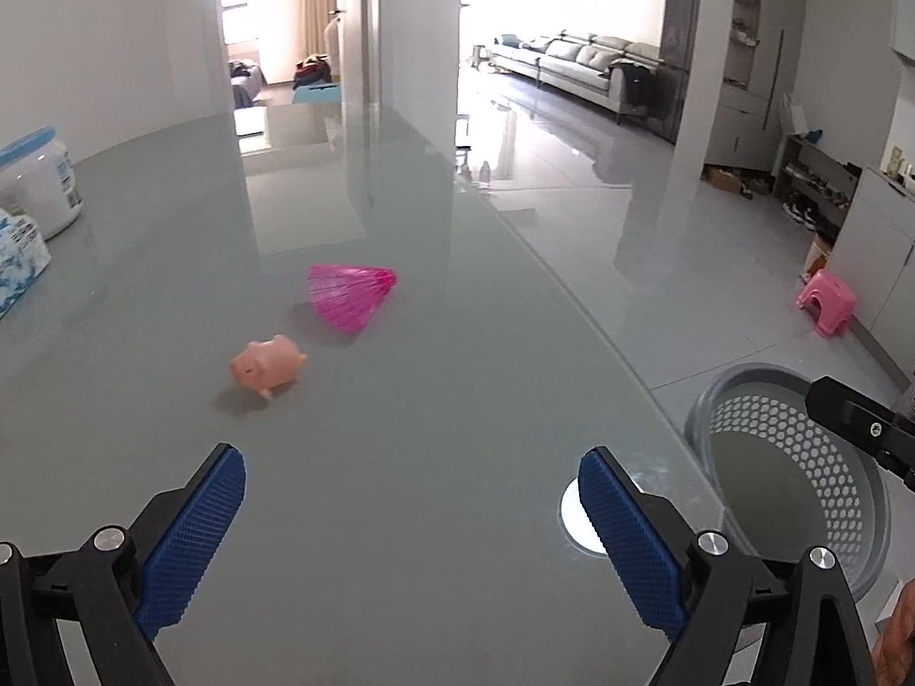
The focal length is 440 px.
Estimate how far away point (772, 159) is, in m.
2.838
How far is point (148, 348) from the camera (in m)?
0.331
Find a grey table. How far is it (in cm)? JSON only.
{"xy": [412, 566], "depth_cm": 21.1}
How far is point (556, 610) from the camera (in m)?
0.188
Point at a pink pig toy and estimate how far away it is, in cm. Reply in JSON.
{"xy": [267, 365], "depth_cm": 28.0}
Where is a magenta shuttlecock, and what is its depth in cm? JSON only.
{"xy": [353, 293], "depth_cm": 34.3}
